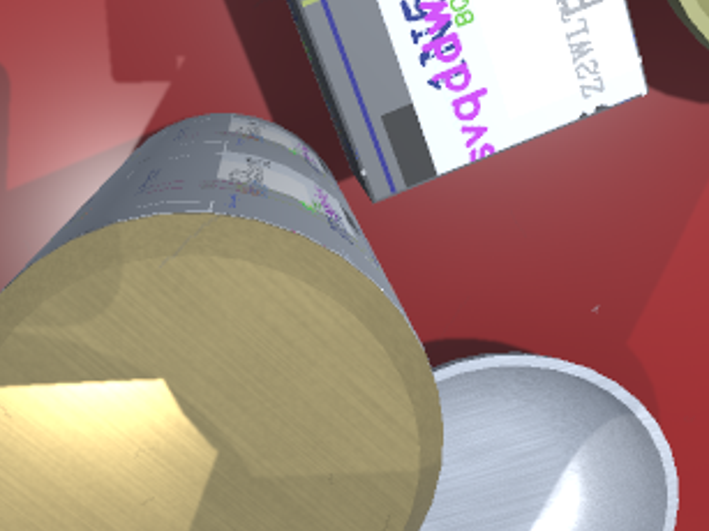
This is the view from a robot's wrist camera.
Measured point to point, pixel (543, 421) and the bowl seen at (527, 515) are 33 millimetres apart.
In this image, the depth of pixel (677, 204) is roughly 228 millimetres.
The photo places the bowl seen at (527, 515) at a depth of 248 millimetres.
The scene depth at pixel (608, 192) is 224 millimetres.
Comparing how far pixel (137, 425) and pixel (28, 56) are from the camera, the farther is pixel (28, 56).
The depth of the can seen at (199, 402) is 96 millimetres.
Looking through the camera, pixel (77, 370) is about 93 millimetres away.
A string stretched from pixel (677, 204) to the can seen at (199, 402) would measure 175 millimetres.
